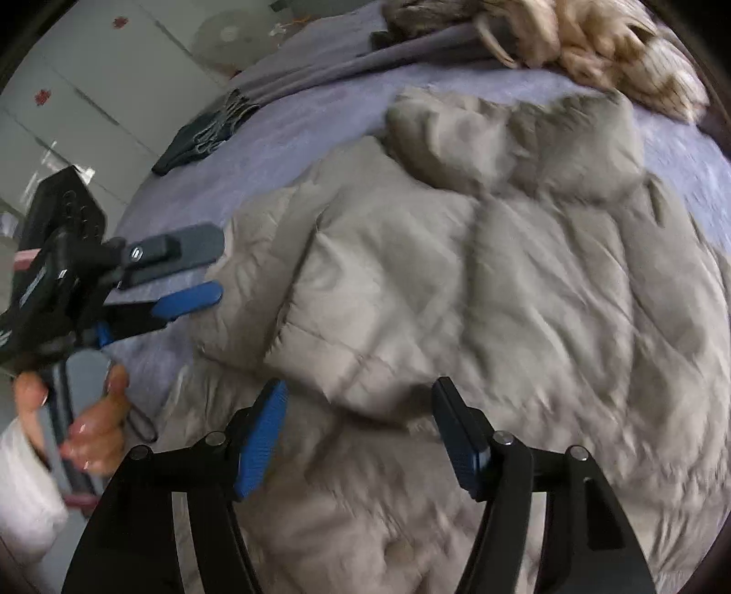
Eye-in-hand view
Q1. Tell me the distance from the viewpoint to the surface at [512, 155].
A1. about 17.3 cm

Q2. What's the distance from my viewpoint to the surface at [515, 171]?
A2. about 17.1 cm

Q3. Given 80 cm, is the surface at [199, 108] nearer the camera than that? Return a boolean.
A3. false

Q4. Between the surface at [199, 108] and the surface at [512, 155], how far is it?
A4. about 220.7 cm

Q5. Tell me which of the surface at [495, 91] and the surface at [484, 142] is more distant from the lens.
A5. the surface at [495, 91]

Q6. Along the viewing direction, how far away is the surface at [572, 192]?
A6. about 14.3 cm

